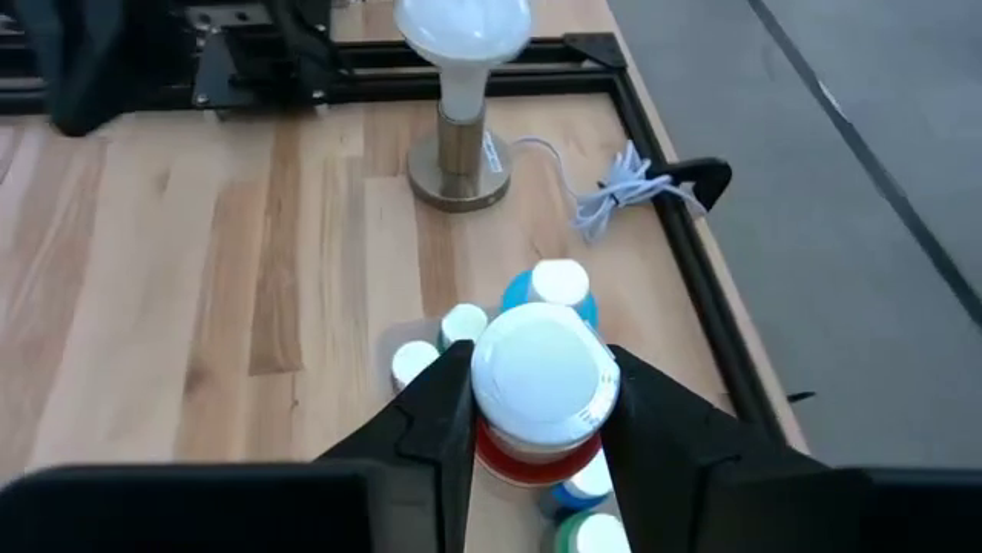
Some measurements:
Any idea how wide the white cap near x=543, y=367 is? 1.0 inches
Give me the range from the camera to the white cap near x=543, y=367. 3.5 inches
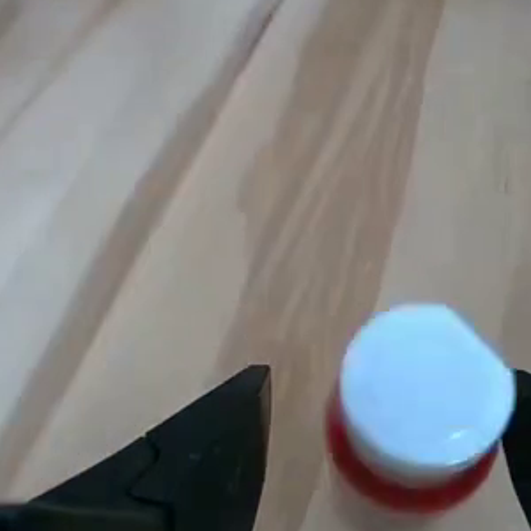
Give me the range from the camera to the white cap near x=425, y=376. 3.6 inches
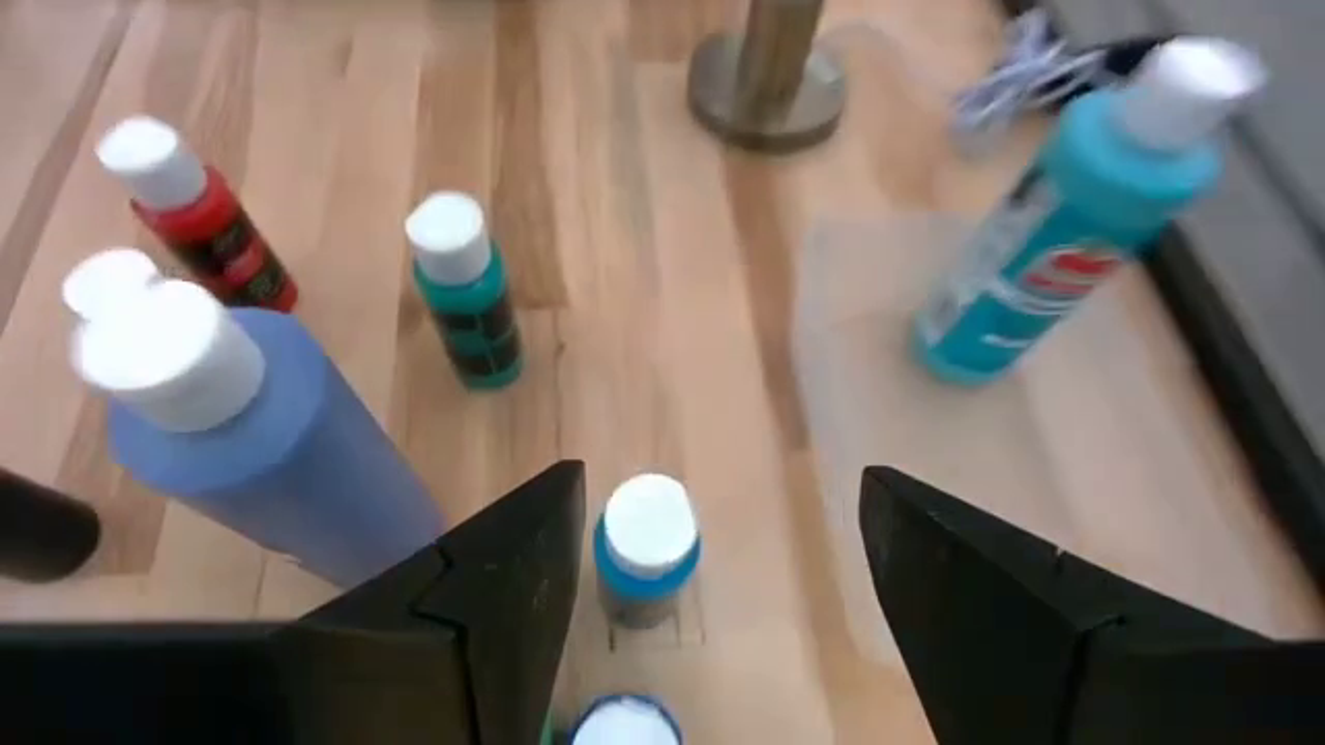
Give me the range from the camera to the teal bottle near x=458, y=257. 9.2 inches
